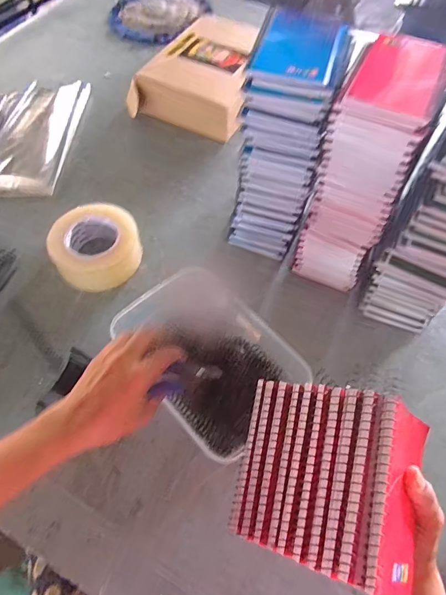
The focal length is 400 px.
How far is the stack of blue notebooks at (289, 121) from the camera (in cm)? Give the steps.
Endpoints: (310, 16), (244, 249)
Physical size ~ 33.2 cm
Size in pixels = sqrt((310 - 244)**2 + (249 - 16)**2) = 242 px
Depth = focal length * physical size / size in pixels = 400 * 33.2 / 242 = 54.9 cm
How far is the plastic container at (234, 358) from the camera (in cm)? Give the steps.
Endpoints: (114, 317), (244, 447)
Physical size ~ 23.6 cm
Size in pixels = sqrt((244 - 114)**2 + (447 - 317)**2) = 184 px
Depth = focal length * physical size / size in pixels = 400 * 23.6 / 184 = 51.3 cm
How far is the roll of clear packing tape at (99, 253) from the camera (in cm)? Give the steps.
Endpoints: (46, 248), (142, 248)
Physical size ~ 14.5 cm
Size in pixels = 142 - 46 = 96 px
Depth = focal length * physical size / size in pixels = 400 * 14.5 / 96 = 60.4 cm
